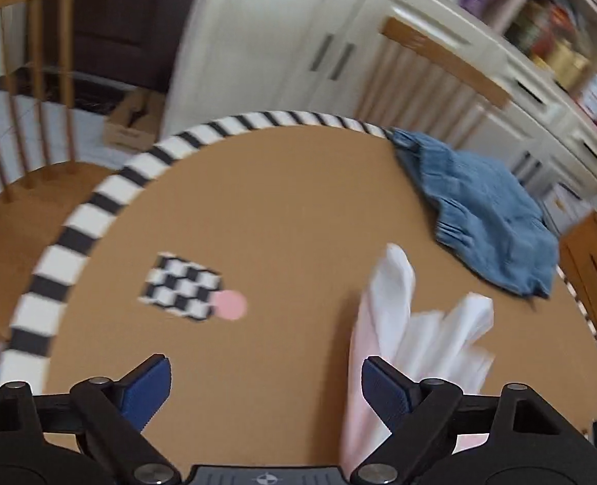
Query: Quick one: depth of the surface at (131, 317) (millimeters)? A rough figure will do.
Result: 245
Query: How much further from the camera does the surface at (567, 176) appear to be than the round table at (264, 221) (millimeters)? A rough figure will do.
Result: 947
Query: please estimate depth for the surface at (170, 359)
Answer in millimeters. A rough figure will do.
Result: 241
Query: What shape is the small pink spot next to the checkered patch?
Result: Round, like a circle.
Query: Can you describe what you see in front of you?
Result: I see a brown round surface with a black and white striped edge, with a crumpled blue cloth near the far right side and a pink and white cloth-like item close to my gripper. A small black and white checkered patch with a pink circle beside it is on the left. Behind it are wooden chairs and white cabinets with dark handles.
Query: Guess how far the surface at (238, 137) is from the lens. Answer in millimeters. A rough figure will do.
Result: 435
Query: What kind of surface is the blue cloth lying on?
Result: A brown round tabletop.
